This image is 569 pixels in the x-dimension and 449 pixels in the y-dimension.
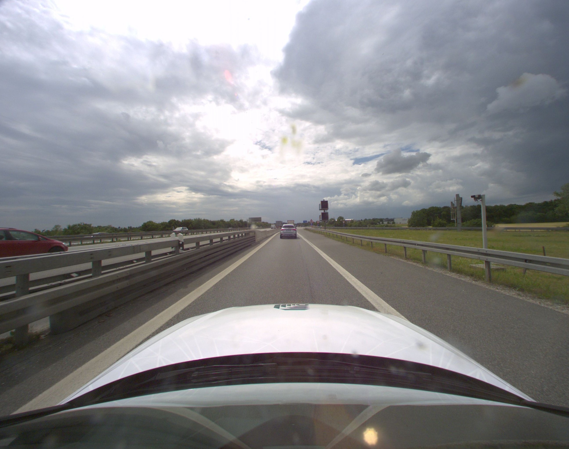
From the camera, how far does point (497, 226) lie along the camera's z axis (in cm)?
4742

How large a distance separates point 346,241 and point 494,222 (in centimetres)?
5257

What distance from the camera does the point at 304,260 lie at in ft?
29.3

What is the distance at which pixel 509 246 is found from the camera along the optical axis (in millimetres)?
14309

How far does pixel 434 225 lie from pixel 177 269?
65.8 metres

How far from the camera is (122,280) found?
3.86m

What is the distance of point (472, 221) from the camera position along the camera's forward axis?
170ft

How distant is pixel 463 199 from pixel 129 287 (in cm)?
5968

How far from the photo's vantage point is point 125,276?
12.8 feet

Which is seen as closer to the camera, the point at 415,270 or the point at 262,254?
the point at 415,270

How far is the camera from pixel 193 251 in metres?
6.66

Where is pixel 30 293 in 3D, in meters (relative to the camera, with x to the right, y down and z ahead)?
(-3.39, 0.91, 2.80)

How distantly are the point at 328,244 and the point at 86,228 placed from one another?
209 feet

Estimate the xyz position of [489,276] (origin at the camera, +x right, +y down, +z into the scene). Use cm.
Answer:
(560, 146, 592)

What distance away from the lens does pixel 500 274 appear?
6.13 m

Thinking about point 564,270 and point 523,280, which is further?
point 523,280

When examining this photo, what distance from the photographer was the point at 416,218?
2428 inches

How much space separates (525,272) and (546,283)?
116cm

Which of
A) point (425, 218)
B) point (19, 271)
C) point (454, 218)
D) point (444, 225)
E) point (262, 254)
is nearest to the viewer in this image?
point (19, 271)

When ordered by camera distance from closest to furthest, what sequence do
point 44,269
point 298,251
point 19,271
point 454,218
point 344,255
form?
point 19,271
point 44,269
point 344,255
point 298,251
point 454,218

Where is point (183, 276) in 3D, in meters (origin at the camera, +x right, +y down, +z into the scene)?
(-3.13, 1.57, 6.36)

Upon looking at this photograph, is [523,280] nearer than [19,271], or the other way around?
[19,271]

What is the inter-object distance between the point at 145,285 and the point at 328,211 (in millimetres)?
38537
